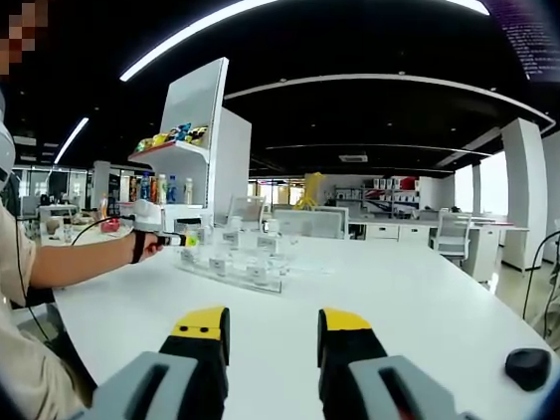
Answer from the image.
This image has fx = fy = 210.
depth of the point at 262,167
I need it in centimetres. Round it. I'd say 549 cm.
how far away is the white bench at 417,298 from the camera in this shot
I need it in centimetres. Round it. Estimated at 37 cm.
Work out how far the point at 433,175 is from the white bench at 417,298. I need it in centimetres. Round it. Looks like 584 cm.
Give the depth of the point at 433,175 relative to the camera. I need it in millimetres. Roughly 4569 mm.
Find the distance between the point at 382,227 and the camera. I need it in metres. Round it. 2.26 m, roughly.
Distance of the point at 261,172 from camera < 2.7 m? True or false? False.
